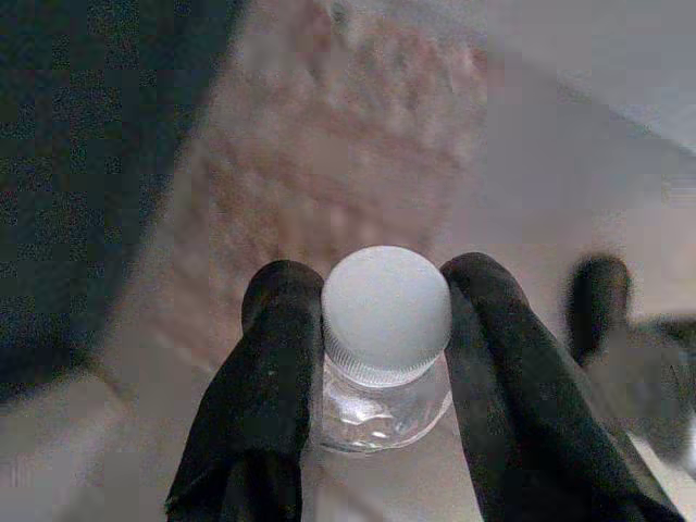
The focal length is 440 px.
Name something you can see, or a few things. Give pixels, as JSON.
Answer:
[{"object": "clear bottle", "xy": [384, 404]}]

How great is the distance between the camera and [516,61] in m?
0.587

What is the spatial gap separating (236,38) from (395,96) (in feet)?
0.896

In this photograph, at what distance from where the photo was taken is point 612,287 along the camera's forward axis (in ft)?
1.886

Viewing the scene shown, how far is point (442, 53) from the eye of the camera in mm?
610

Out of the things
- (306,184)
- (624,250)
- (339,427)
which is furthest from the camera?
(306,184)

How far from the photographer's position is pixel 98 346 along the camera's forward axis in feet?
2.885

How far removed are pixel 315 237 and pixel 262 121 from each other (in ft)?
0.671

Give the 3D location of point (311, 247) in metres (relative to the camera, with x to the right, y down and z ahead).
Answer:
(-0.069, -0.024, 0.707)

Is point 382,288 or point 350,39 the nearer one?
point 382,288

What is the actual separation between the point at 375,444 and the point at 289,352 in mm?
65

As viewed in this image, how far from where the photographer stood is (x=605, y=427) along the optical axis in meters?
0.058

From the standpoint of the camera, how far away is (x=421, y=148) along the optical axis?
2.090ft

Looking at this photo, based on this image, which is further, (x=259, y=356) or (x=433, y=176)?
(x=433, y=176)

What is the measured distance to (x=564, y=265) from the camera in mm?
602

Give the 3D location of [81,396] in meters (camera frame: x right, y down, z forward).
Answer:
(-0.542, 0.265, 0.862)

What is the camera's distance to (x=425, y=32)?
2.007ft

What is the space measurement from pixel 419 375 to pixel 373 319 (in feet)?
0.058
